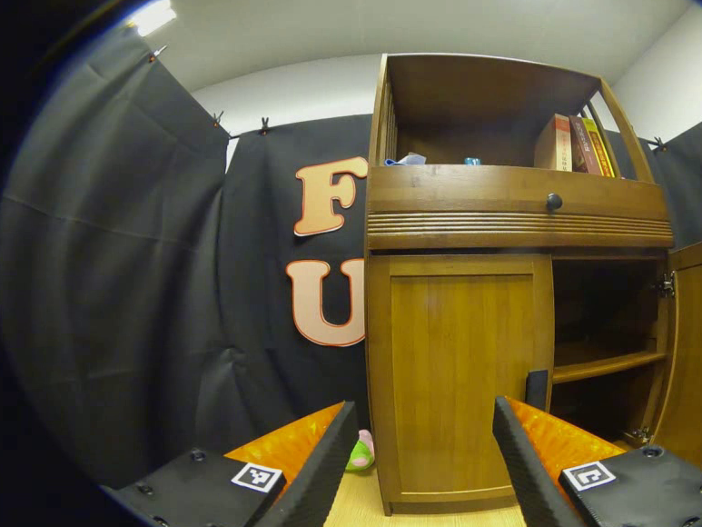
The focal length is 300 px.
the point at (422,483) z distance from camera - 35.8 centimeters
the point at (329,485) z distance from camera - 8.7 centimeters
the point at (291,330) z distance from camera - 101.4 centimeters
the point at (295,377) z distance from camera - 101.0 centimeters
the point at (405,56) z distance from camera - 57.5 centimeters
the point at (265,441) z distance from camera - 10.0 centimeters
